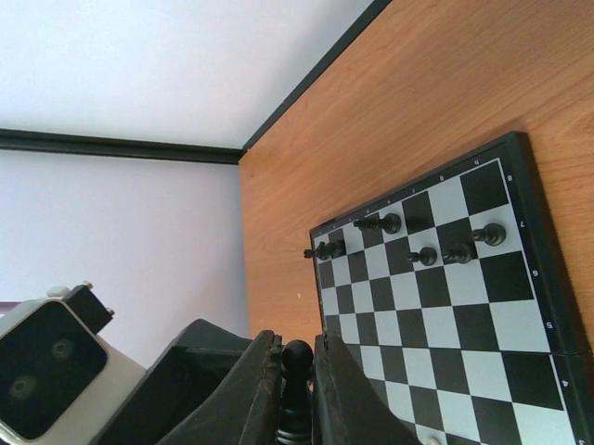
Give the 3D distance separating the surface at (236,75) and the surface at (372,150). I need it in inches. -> ~10.7 in
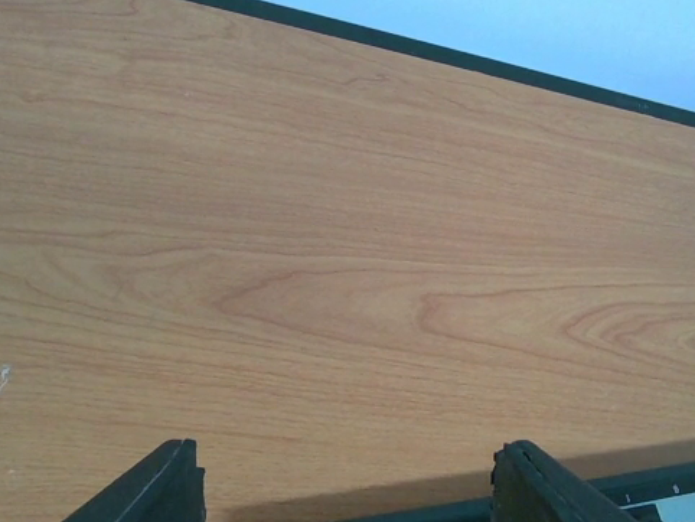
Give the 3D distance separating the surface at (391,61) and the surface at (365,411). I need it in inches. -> ~9.6 in
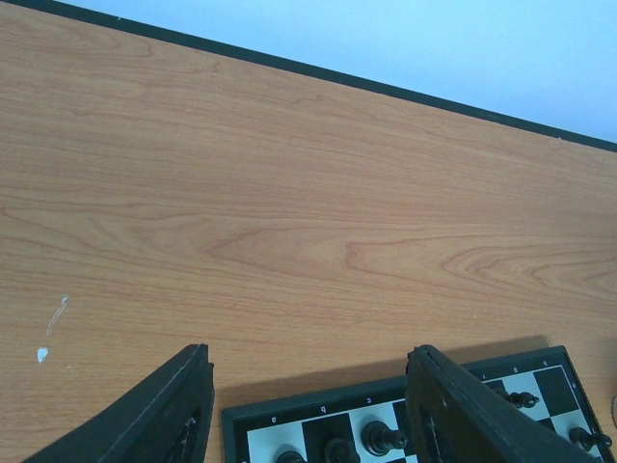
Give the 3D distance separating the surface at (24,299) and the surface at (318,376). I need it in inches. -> ~7.5 in
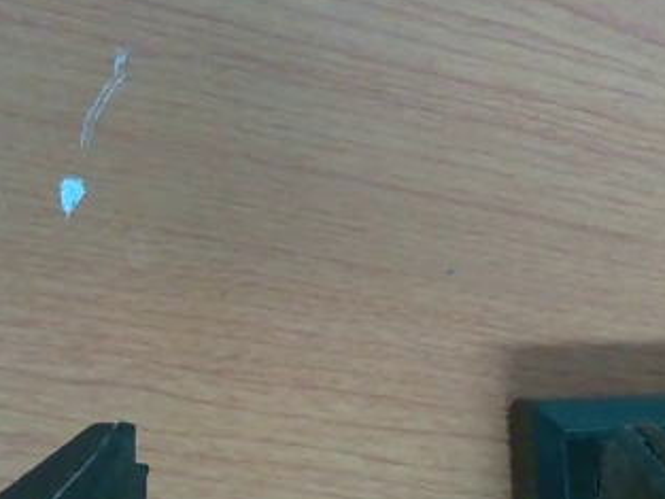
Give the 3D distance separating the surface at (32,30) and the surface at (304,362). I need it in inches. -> ~3.9 in
